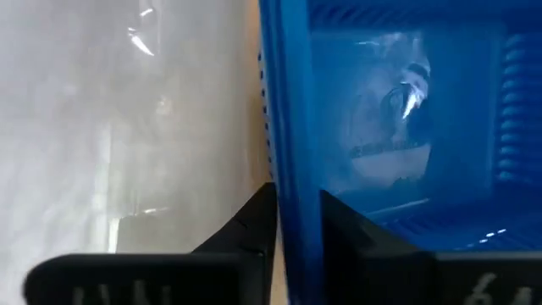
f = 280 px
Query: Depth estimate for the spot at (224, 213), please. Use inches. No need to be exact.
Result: Its depth is about 6 inches.
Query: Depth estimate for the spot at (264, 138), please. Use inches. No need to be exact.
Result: Its depth is about 7 inches.
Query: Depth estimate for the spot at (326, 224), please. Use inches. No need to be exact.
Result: Its depth is about 3 inches.
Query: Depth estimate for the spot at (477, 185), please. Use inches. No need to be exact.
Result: Its depth is about 8 inches.
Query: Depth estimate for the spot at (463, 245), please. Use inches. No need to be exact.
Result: Its depth is about 6 inches.
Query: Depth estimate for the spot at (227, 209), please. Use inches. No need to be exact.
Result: Its depth is about 6 inches.
